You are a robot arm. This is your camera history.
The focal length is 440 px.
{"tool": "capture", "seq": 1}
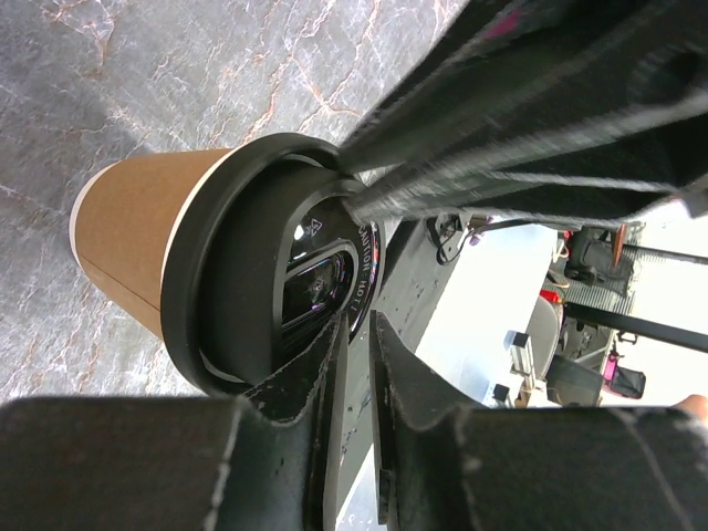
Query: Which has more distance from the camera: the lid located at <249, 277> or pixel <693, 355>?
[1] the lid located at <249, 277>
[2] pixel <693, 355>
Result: 2
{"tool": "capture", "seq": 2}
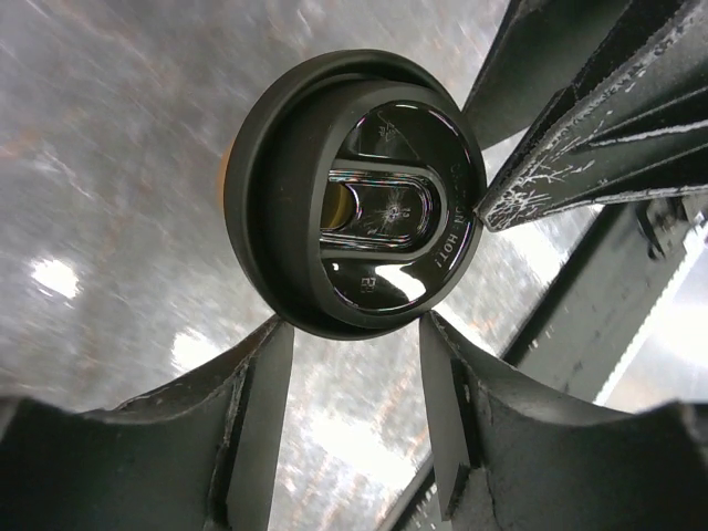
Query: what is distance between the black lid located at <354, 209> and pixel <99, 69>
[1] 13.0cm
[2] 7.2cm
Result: 1
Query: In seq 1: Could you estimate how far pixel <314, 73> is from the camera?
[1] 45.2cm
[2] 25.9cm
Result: 2
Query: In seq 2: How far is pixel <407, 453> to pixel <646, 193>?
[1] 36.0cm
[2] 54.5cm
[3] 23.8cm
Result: 3
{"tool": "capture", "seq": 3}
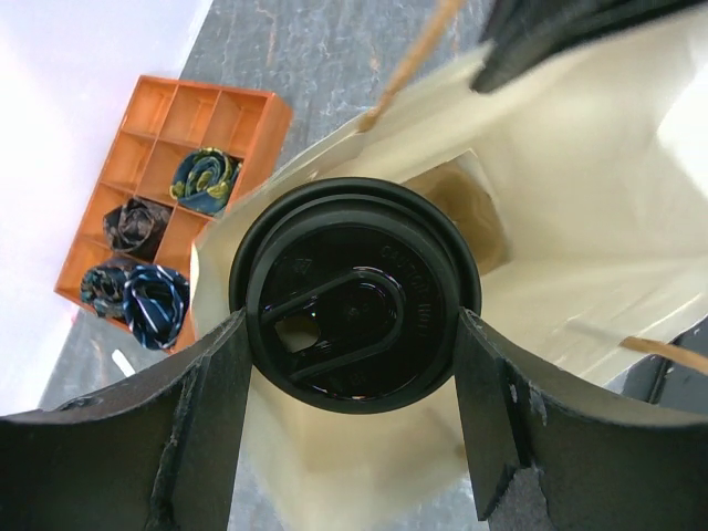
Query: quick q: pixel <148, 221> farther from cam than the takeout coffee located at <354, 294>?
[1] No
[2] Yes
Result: 2
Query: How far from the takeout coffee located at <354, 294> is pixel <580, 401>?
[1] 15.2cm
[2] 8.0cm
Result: 2
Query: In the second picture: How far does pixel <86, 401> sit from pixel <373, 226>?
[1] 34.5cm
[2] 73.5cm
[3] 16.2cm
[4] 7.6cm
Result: 3
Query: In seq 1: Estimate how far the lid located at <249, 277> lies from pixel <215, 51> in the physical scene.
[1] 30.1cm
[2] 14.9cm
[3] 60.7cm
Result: 2
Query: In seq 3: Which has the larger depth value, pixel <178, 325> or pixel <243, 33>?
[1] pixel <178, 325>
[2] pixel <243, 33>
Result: 2
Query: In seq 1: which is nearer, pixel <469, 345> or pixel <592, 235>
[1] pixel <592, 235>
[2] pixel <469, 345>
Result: 2
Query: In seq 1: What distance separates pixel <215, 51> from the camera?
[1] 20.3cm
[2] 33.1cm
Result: 1
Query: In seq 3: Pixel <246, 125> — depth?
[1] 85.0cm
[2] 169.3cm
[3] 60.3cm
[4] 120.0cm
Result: 3
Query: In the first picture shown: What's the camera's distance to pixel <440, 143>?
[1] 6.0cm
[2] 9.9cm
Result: 2
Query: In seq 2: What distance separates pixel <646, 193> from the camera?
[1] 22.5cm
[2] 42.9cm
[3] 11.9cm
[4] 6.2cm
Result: 3
